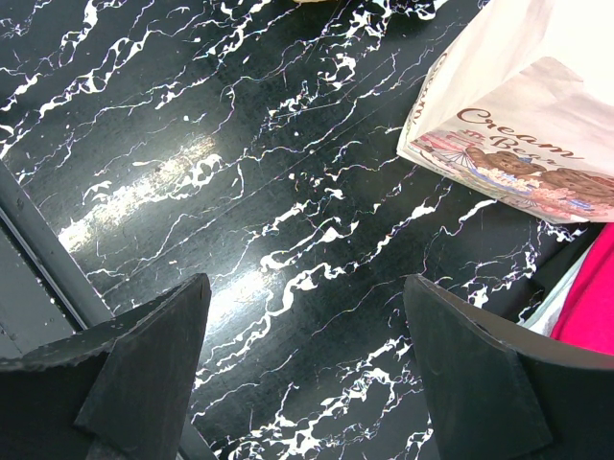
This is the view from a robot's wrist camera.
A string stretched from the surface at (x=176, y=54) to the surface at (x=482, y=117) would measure 0.343 m.
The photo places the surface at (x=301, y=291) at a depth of 0.432 m.
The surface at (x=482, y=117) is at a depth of 0.256 m.
